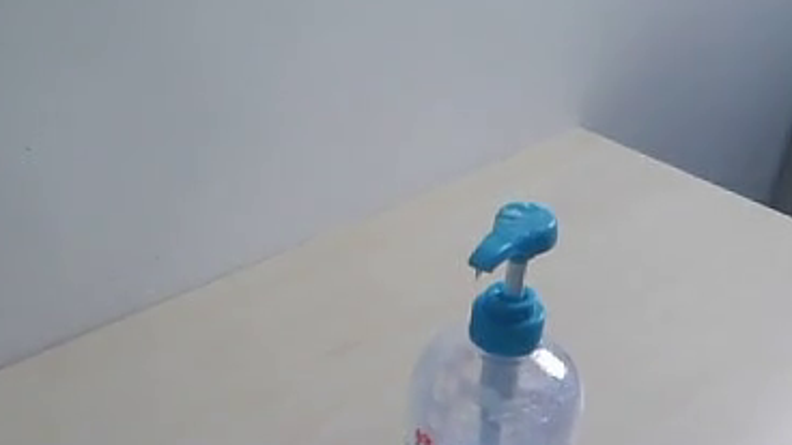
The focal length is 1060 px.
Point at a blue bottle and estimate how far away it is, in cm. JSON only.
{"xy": [493, 388], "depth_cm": 49.4}
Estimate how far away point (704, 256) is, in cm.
93.3
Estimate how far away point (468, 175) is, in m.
1.05
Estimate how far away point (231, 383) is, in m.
0.77
